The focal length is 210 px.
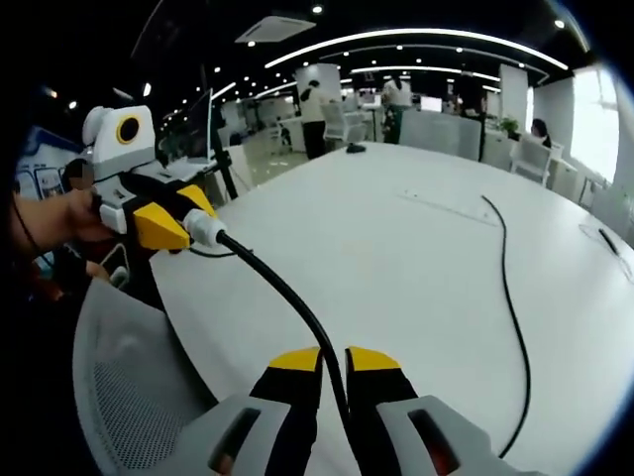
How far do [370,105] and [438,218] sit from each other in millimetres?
3580

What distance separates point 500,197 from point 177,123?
638.7 centimetres

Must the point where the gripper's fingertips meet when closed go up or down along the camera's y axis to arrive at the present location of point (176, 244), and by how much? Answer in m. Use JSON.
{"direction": "up", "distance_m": 0.063}

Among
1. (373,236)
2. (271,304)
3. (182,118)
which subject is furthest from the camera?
(182,118)

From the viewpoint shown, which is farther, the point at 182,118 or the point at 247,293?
the point at 182,118

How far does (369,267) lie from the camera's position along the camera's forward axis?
0.341m

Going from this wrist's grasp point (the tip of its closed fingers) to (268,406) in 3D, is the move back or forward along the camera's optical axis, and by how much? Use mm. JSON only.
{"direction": "back", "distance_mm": 76}

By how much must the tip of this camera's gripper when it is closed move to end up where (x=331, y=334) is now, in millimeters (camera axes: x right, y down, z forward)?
(3, 52, 130)

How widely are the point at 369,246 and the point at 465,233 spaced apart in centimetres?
21.6

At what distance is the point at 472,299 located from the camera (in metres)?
0.255

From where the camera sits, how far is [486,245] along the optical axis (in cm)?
33.8

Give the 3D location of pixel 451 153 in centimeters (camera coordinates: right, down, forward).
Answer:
(64.0, -47.9, 85.9)

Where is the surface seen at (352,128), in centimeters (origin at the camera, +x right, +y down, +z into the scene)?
(36.3, -166.2, 260.4)

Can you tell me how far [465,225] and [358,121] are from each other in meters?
3.045

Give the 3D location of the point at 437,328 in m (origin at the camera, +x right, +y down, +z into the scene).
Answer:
(0.147, 0.108, 0.235)

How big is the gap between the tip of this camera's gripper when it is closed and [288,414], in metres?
0.081

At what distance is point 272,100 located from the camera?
4.611m

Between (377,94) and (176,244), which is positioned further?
(377,94)

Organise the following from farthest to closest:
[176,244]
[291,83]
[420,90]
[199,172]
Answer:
1. [291,83]
2. [420,90]
3. [199,172]
4. [176,244]

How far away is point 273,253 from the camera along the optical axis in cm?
40.0

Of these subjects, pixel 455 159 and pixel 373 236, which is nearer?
pixel 373 236

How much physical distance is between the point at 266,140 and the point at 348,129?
114.55 inches

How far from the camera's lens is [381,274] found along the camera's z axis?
326 millimetres

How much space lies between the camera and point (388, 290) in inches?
11.79

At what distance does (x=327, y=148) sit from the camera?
3363 mm

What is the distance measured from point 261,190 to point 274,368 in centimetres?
67.6

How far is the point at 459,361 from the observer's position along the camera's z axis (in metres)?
0.191
